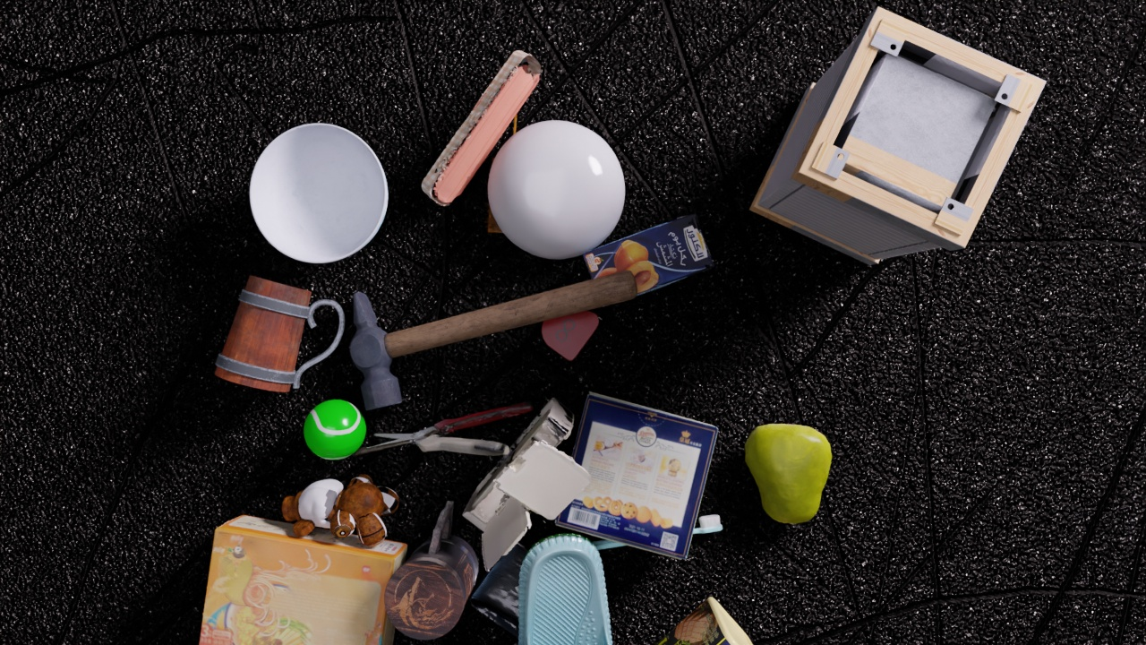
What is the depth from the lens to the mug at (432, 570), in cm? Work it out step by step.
Edge pixels: (452, 501), (418, 639)
Real size parallel to the image plane ≈ 15.0 cm
Apparent size = sqrt((452 - 418)^2 + (639 - 501)^2) = 142 px
Focal length ≈ 820 px
Depth = focal length * real size / apparent size = 820 * 15.0 / 142 = 86.6 cm
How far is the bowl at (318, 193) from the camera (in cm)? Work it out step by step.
Edge pixels: (318, 123), (318, 264)
Real size parallel to the image plane ≈ 15.1 cm
Apparent size = 264 - 123 = 141 px
Depth = focal length * real size / apparent size = 820 * 15.1 / 141 = 87.8 cm
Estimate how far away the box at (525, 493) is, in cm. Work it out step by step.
Edge pixels: (552, 399), (485, 568)
Real size parallel to the image plane ≈ 18.3 cm
Apparent size = sqrt((552 - 485)^2 + (568 - 399)^2) = 182 px
Depth = focal length * real size / apparent size = 820 * 18.3 / 182 = 82.5 cm
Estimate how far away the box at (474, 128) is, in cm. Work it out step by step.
Edge pixels: (533, 55), (431, 199)
Real size parallel to the image plane ≈ 18.9 cm
Apparent size = sqrt((533 - 431)^2 + (199 - 55)^2) = 176 px
Depth = focal length * real size / apparent size = 820 * 18.9 / 176 = 88.1 cm
